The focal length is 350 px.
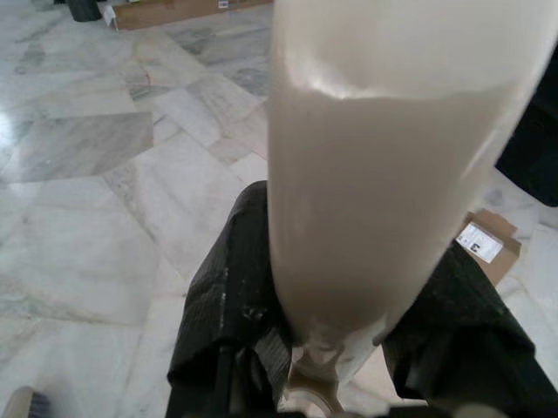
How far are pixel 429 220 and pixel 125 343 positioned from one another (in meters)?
0.849

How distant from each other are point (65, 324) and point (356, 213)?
922mm

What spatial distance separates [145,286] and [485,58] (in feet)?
2.947

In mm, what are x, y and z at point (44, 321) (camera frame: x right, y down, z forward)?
(-533, 265, 798)

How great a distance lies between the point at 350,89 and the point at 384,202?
0.068 feet

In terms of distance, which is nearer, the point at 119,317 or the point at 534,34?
the point at 534,34

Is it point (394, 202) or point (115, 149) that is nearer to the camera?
point (394, 202)

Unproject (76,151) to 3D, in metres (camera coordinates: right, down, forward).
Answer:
(-0.654, -0.173, 1.134)

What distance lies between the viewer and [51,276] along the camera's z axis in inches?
34.05

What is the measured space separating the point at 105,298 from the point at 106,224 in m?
0.219

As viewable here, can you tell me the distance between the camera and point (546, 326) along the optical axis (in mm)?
813

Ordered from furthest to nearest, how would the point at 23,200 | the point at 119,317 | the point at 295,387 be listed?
the point at 23,200, the point at 119,317, the point at 295,387

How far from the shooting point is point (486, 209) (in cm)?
101.7

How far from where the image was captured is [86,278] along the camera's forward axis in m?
0.863

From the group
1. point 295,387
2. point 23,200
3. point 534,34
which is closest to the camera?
point 534,34

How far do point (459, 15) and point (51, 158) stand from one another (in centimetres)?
130.5

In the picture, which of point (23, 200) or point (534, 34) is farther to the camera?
point (23, 200)

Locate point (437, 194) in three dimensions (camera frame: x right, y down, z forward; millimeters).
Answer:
(28, -2, 62)

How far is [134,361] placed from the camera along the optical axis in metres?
0.747

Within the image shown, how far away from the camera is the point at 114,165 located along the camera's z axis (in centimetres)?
109.8

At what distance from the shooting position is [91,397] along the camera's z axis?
0.705 metres

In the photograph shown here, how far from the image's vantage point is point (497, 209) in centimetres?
102.0

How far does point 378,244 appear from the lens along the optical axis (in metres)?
0.067
